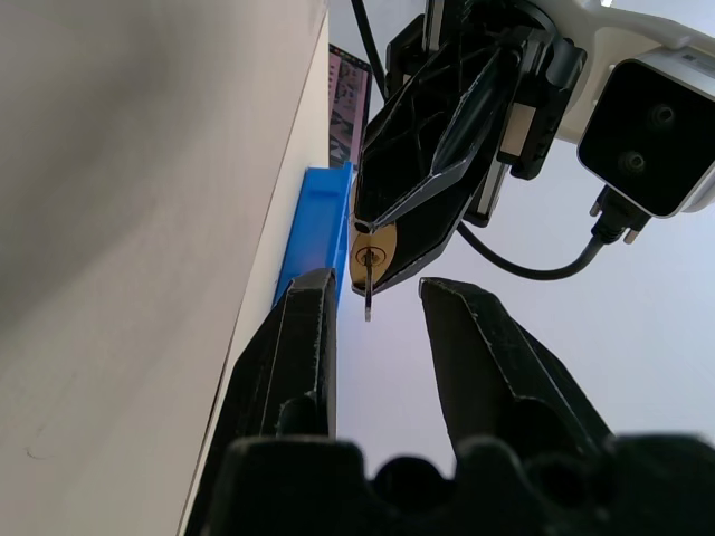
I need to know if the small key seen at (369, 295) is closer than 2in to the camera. No.
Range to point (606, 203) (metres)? Approx. 0.168m.
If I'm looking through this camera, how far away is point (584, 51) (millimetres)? Approx. 136mm.
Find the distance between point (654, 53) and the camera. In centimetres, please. Approx. 13.7cm.
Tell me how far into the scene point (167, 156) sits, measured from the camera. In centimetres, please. Approx. 19.5cm.
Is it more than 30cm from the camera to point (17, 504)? No.
